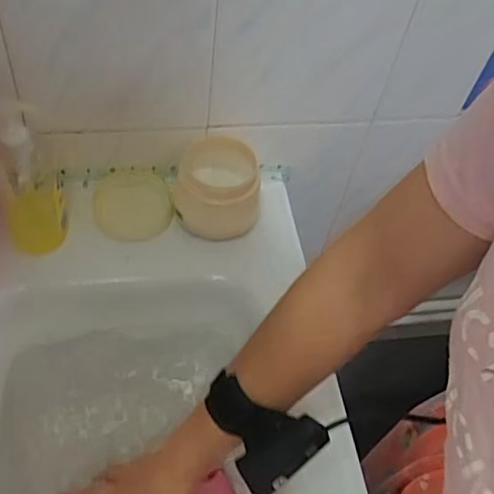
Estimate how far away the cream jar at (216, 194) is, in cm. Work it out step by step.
Opposite edges: (216, 135), (216, 241)
True size ≈ 11.7 cm
Apparent size = 241 - 135 = 106 px
Focal length ≈ 570 px
Depth = focal length * true size / apparent size = 570 * 11.7 / 106 = 62.9 cm
